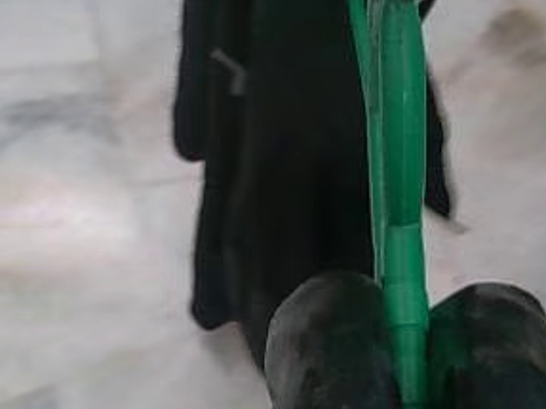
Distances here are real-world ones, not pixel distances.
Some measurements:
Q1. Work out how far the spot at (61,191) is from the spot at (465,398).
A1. roughly 84.2 cm

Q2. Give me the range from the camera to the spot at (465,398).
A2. I'd estimate 6.7 cm.

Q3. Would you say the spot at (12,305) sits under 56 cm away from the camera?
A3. no

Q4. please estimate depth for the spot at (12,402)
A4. Roughly 76.0 cm from the viewpoint.

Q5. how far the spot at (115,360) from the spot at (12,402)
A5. 10.5 cm or so.

